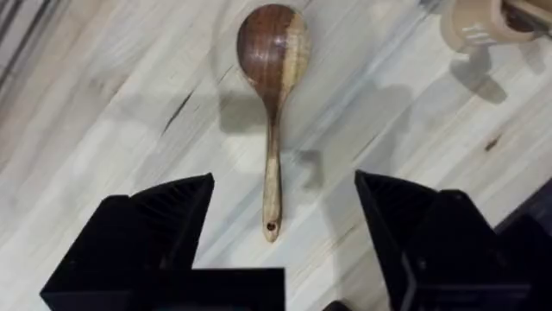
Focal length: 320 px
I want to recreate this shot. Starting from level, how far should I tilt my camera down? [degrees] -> 75
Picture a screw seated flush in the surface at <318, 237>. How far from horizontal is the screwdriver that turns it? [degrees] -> 90
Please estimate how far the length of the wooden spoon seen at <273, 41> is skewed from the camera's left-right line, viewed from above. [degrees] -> 89
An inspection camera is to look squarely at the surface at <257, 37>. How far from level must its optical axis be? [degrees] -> 84
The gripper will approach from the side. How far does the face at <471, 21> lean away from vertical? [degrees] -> 3
